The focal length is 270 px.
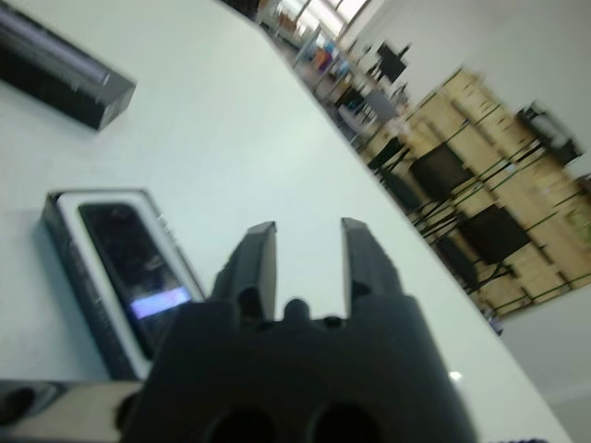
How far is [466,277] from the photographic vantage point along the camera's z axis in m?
2.121

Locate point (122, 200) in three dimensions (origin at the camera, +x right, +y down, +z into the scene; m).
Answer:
(-0.104, -0.021, 0.155)

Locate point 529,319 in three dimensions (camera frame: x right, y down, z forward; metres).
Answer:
(1.885, 0.696, 2.272)

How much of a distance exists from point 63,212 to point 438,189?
2.662 m

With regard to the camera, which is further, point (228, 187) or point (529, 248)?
point (529, 248)

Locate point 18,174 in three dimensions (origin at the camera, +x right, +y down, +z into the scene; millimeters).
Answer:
(-157, -34, 146)

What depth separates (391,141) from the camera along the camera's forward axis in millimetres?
2447

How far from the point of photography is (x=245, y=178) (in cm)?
29.7

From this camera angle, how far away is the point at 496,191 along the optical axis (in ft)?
8.009

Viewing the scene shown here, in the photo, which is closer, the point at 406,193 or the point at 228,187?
the point at 228,187

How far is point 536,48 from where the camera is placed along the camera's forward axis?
245.0 centimetres

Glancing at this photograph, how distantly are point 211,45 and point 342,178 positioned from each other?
33.8cm

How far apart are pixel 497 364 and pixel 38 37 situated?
2.311 ft

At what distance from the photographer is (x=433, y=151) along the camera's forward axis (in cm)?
249.2

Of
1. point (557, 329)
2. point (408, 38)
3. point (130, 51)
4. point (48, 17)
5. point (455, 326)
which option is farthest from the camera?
point (408, 38)

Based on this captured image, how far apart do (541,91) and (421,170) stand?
1.315 meters

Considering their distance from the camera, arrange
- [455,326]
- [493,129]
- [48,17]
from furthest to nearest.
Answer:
[493,129] > [455,326] > [48,17]

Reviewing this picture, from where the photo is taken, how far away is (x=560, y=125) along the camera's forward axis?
2.313 m

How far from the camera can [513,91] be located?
2544 mm

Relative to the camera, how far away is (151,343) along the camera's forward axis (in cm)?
12.2

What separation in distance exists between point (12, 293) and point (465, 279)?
2.447 meters

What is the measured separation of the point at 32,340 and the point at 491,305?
9.821 ft

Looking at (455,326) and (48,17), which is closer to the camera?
(48,17)
